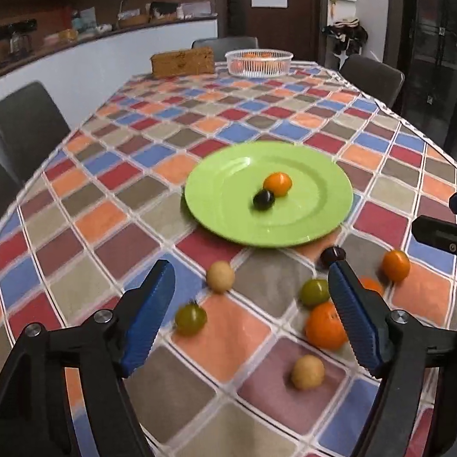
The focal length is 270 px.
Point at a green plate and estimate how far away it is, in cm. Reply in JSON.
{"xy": [220, 205], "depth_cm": 33.2}
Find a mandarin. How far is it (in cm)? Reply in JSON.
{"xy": [324, 326], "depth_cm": 18.3}
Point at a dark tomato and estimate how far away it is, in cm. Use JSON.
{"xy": [264, 199], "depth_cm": 31.6}
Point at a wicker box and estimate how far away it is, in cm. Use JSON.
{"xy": [182, 62], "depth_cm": 92.4}
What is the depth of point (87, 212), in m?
0.332
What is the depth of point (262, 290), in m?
0.244
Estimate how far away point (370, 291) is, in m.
0.089
